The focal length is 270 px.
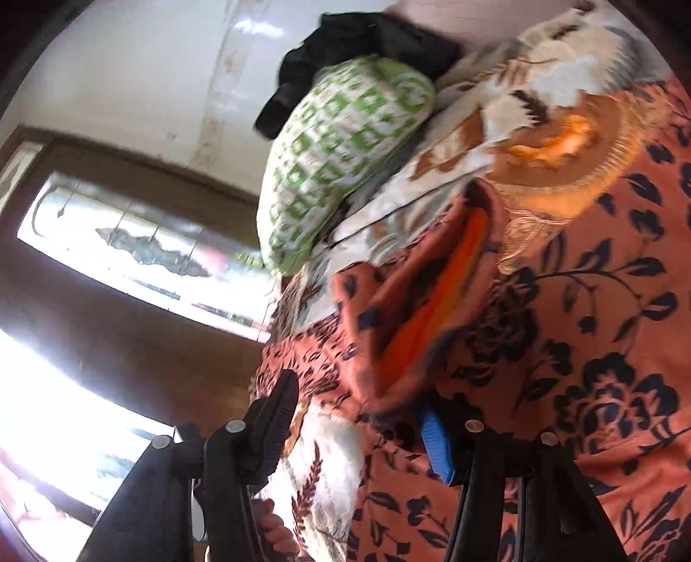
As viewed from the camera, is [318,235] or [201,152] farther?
[201,152]

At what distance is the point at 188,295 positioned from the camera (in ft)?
2.859

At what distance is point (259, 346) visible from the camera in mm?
972

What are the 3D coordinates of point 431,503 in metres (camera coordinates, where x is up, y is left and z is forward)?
(-0.143, -0.058, 0.144)

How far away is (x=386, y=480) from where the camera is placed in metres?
0.183

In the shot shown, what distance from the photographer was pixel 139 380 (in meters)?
0.698

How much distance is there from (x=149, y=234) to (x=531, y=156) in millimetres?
1171

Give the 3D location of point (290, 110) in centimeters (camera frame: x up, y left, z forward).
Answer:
(39.8, 12.5, 42.8)

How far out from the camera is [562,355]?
0.113 metres

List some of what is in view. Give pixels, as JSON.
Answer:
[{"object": "garment", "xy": [583, 346]}, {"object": "black cloth", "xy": [367, 52]}]

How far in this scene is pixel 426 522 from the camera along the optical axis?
5.38 inches

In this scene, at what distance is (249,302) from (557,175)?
102.9 cm

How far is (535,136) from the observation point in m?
0.161

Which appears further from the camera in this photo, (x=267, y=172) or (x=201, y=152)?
(x=201, y=152)

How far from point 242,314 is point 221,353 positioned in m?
0.175

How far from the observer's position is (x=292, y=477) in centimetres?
33.0

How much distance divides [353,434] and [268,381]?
1.155 feet

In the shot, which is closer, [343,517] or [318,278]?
[343,517]
